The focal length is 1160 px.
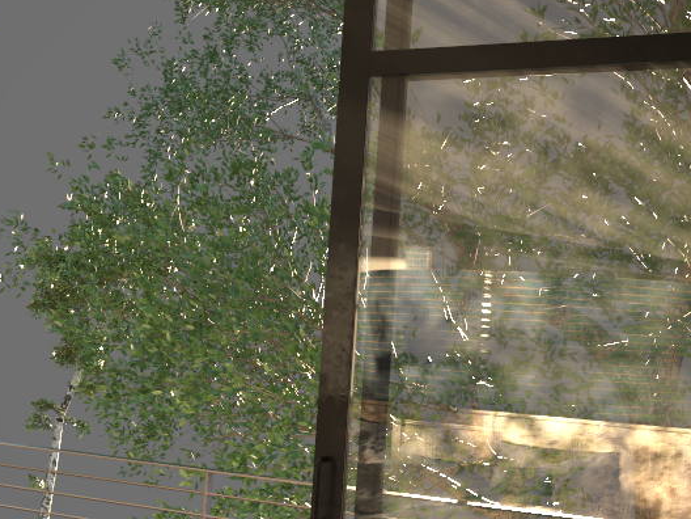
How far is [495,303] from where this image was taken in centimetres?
279

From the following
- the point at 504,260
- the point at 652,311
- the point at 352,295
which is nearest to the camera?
the point at 652,311

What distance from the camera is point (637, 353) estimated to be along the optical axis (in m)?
2.61

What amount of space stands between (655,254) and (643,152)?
0.24m

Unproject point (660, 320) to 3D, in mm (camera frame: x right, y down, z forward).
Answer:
(713, 138, 2591)

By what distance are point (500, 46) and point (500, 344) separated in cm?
73

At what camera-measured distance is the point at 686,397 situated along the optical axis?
8.37ft

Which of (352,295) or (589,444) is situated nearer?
(589,444)

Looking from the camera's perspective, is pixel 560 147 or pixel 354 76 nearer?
pixel 560 147

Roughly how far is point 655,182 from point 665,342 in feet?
1.20

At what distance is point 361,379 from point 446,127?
67cm

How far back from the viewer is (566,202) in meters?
2.72

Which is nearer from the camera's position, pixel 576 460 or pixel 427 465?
pixel 576 460

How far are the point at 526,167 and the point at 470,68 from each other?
29 centimetres

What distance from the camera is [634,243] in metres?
2.64

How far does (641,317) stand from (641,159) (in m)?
0.37

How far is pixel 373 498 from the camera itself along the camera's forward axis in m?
2.90

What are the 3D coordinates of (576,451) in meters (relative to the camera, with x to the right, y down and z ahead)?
(0.53, 0.44, 2.66)

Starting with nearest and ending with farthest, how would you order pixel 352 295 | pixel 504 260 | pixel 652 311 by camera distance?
1. pixel 652 311
2. pixel 504 260
3. pixel 352 295

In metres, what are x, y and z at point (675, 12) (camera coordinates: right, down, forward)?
(0.76, -0.57, 2.63)

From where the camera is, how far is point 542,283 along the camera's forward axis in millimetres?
2732

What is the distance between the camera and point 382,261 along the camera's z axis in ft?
9.65

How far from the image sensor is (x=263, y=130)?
34.6ft
